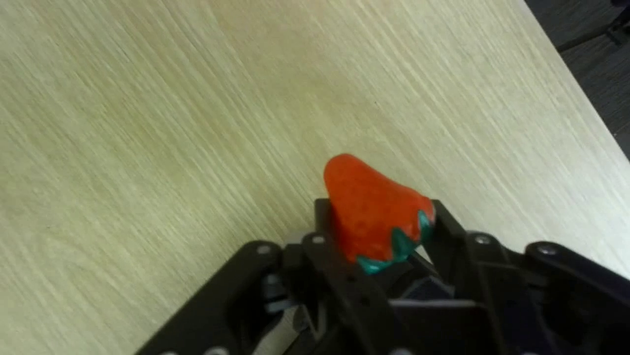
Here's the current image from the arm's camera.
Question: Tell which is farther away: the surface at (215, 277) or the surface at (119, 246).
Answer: The surface at (119, 246), I'd say.

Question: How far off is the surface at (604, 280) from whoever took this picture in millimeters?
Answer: Looks like 104 millimeters.

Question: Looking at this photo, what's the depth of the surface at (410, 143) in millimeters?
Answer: The depth is 238 millimeters.

